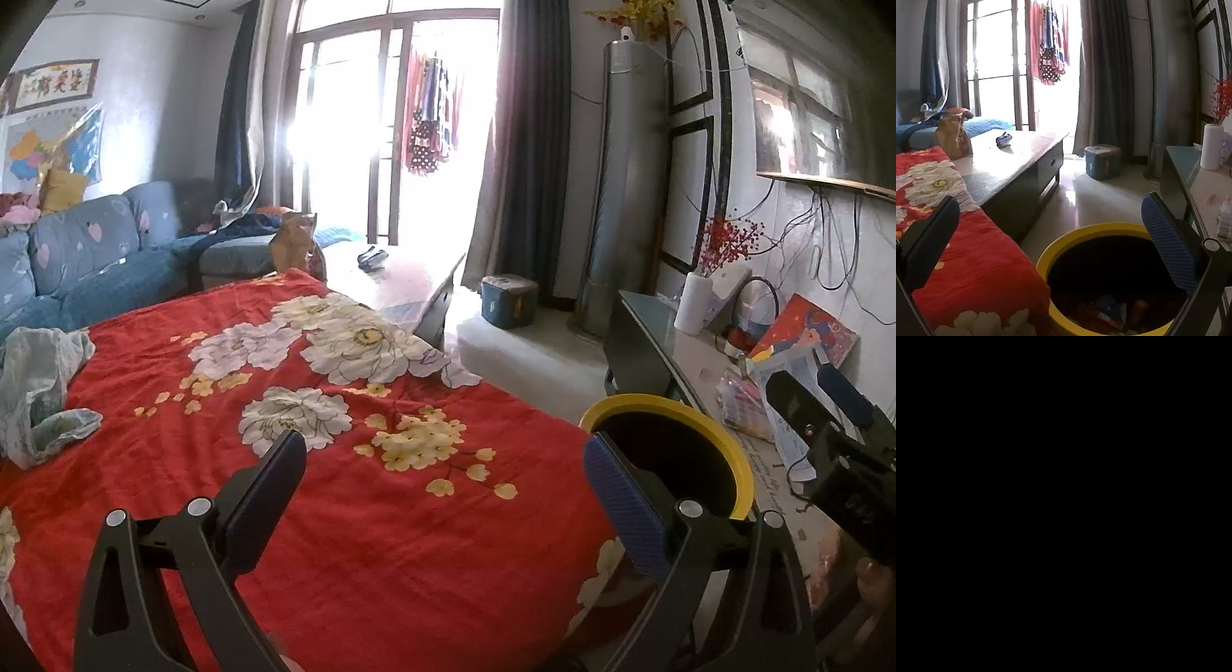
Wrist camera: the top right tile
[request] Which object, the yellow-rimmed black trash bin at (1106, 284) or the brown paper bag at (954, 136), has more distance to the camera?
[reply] The brown paper bag
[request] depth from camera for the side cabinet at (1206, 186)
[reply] Around 72.1 cm
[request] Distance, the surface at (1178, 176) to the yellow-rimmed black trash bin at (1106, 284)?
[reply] Around 59.2 cm
